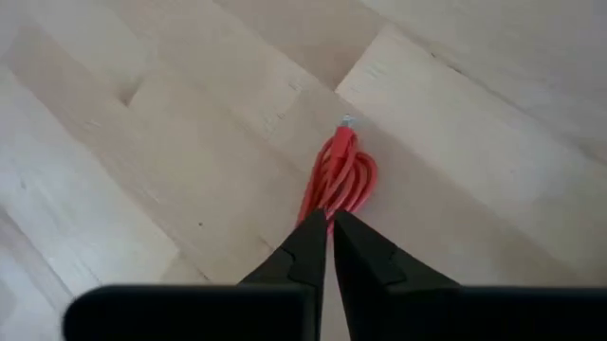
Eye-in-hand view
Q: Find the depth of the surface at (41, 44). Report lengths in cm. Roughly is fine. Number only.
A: 24
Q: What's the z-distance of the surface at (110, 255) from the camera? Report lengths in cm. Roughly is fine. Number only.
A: 22
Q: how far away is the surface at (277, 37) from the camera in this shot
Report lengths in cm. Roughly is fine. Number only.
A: 18
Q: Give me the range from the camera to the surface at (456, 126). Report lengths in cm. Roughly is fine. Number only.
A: 15
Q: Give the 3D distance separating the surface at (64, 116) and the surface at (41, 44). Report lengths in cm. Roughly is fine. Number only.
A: 6
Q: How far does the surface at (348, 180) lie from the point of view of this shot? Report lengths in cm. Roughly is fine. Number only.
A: 15
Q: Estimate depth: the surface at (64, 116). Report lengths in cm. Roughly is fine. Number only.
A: 24
